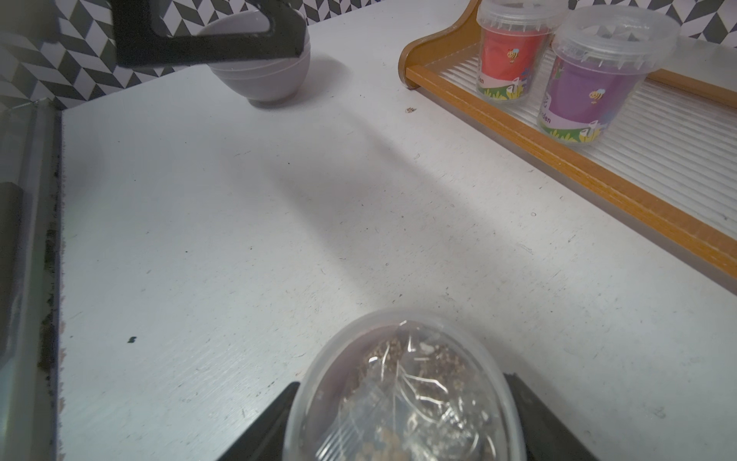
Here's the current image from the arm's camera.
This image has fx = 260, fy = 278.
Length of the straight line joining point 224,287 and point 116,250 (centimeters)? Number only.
10.3
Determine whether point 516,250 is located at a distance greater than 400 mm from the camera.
no
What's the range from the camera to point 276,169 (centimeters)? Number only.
23.8
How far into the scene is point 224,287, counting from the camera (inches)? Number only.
6.8
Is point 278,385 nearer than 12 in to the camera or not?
yes
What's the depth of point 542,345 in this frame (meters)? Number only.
0.143
